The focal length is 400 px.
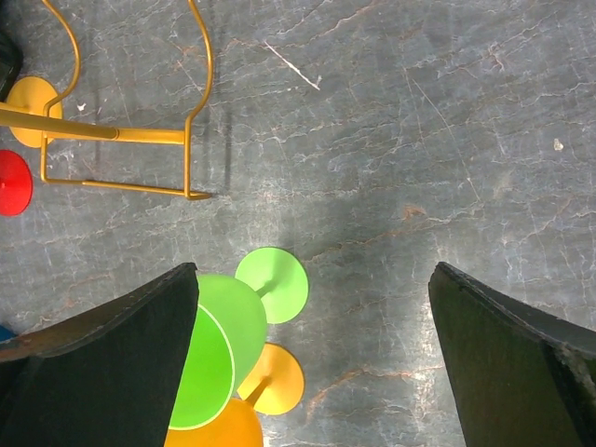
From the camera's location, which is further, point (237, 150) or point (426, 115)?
point (237, 150)

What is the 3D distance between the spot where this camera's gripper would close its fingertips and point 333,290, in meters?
0.229

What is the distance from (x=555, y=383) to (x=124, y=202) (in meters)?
0.427

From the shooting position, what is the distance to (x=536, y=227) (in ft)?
1.041

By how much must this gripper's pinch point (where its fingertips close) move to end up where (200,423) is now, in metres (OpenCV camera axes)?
(-0.061, 0.096, 0.080)

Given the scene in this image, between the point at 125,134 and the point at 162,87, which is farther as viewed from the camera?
the point at 162,87

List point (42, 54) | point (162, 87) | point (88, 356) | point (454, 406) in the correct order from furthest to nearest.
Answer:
point (42, 54) → point (162, 87) → point (454, 406) → point (88, 356)

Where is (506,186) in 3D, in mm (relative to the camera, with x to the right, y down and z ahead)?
(171, -30, 321)

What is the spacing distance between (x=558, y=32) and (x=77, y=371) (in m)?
0.371

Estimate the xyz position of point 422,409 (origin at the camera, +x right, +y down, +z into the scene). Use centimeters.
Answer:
(11.4, 17.0, 36.1)

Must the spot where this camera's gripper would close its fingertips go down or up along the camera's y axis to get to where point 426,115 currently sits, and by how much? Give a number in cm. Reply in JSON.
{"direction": "up", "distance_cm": 10.7}

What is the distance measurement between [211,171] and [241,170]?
0.031 m

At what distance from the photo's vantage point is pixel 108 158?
427 mm

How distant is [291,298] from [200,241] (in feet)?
0.355

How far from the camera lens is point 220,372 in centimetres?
26.3

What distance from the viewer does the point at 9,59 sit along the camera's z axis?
0.430 metres

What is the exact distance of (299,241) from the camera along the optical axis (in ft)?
1.237

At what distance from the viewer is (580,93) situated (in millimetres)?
298

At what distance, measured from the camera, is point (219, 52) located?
37.9cm

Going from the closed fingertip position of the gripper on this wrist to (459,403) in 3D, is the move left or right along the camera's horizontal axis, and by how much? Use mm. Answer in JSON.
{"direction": "right", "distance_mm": 42}

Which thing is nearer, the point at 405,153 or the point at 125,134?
the point at 405,153

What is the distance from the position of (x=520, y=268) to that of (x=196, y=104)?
32.7 cm

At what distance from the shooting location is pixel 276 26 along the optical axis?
0.361m

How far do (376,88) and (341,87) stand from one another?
31mm

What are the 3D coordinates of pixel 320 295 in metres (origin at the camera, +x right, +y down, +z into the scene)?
(0.022, 0.068, 0.377)

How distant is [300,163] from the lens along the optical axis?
0.368m

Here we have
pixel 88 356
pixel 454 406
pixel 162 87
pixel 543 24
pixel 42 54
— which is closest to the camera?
pixel 88 356
